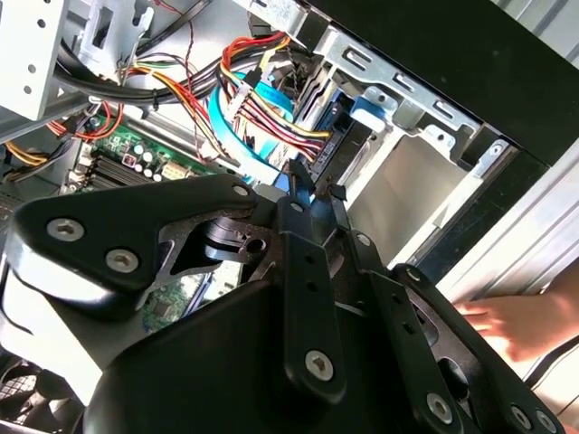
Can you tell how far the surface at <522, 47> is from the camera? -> 14.2 cm
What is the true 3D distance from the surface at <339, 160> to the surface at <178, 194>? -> 11.0 cm
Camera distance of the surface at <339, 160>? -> 18.7 cm
